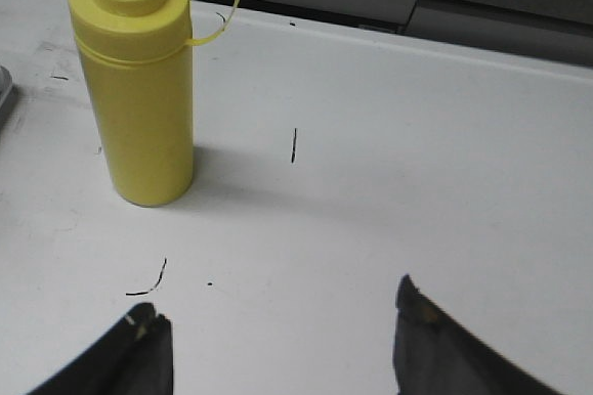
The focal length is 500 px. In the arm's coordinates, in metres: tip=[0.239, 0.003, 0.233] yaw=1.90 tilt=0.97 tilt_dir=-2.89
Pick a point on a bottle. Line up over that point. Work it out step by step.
Bottle: pixel (131, 20)
Going straight down, the gripper lands: below the image
Gap right in the image ≈ -0.066 m
Gap up in the image ≈ 0.173 m
Image right, in the arm's axes = (cos(yaw), sin(yaw)) = (cos(1.90), sin(1.90)) = (-0.323, 0.946)
Image up, in the arm's axes = (-sin(yaw), cos(yaw)) = (-0.946, -0.323)
Move = gap right × image right + gap up × image up = -0.066 × (-0.323, 0.946) + 0.173 × (-0.946, -0.323) = (-0.142, -0.118) m
Target = tip + move = (0.239, 0.003) + (-0.142, -0.118) = (0.097, -0.115) m
Distance to move = √((-0.142)² + (-0.118)²) = 0.185 m
Already lined up (within 0.02 m)? 0.185 ≥ 0.02, so no
